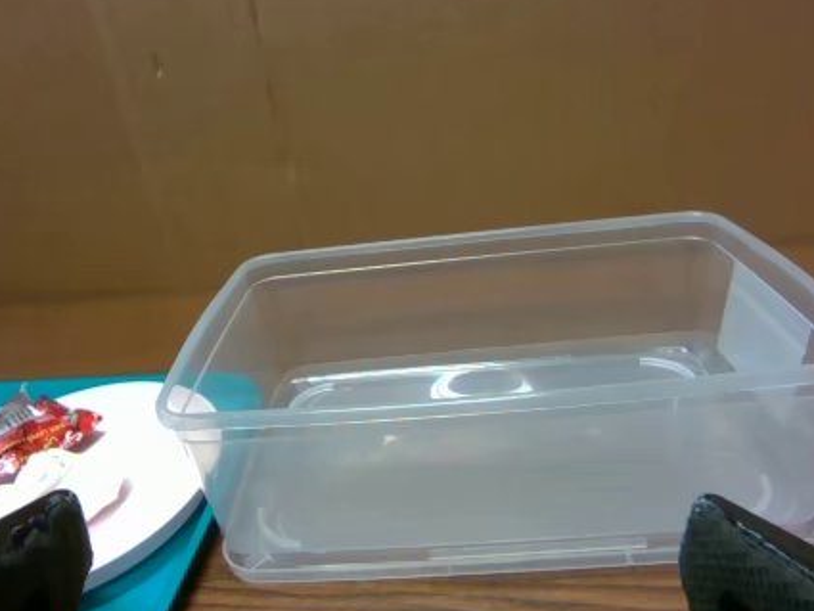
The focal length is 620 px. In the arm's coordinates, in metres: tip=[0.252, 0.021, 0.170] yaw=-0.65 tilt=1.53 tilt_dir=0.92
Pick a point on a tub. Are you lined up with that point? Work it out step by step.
Tub: at (542, 397)
Where the gripper would land if lowered straight down: below the picture
Error right in the picture ≈ 0.055 m
Error up in the picture ≈ 0.137 m
Picture right, in the arm's axes = (cos(yaw), sin(yaw)) = (cos(-0.65), sin(-0.65)) = (0.796, -0.605)
Picture up, in the arm's axes = (-sin(yaw), cos(yaw)) = (0.605, 0.796)
Move = error right * picture right + error up * picture up = 0.055 * (0.796, -0.605) + 0.137 * (0.605, 0.796) = (0.127, 0.076) m
New position = tip + move = (0.252, 0.021) + (0.127, 0.076) = (0.379, 0.097) m
Length of the move = sqrt(0.127^2 + 0.076^2) = 0.148 m
Lined up (within 0.02 m)? 0.148 >= 0.02, so no
